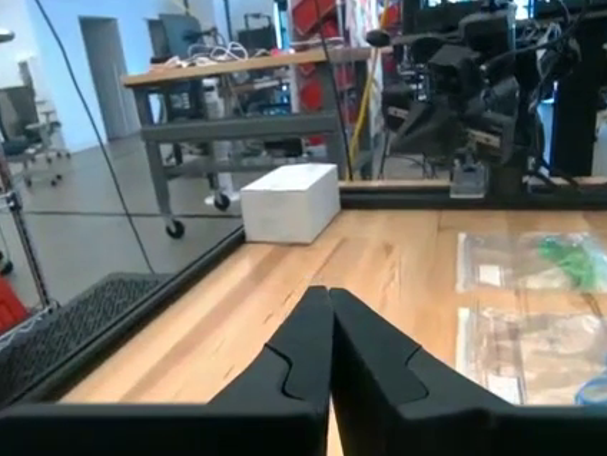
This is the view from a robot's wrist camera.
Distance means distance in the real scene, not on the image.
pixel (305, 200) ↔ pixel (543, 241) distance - 0.303 meters.
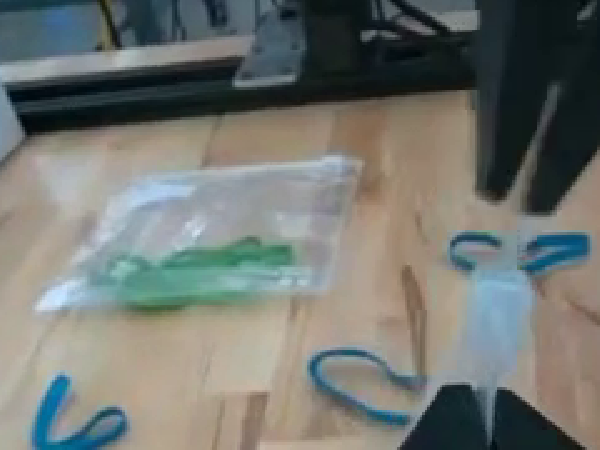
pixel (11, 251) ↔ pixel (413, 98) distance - 0.303 meters.
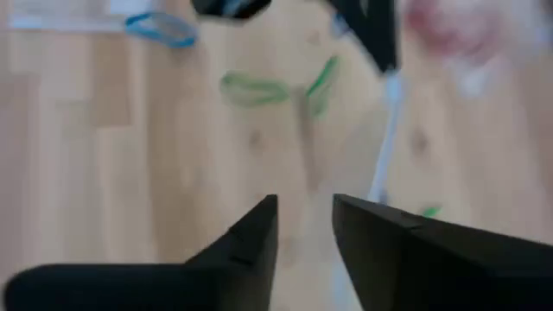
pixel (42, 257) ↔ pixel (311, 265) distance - 0.270 meters.
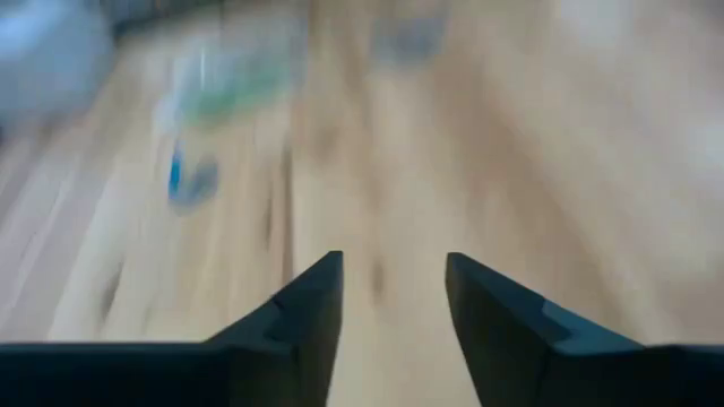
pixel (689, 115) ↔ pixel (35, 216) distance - 0.533 meters.
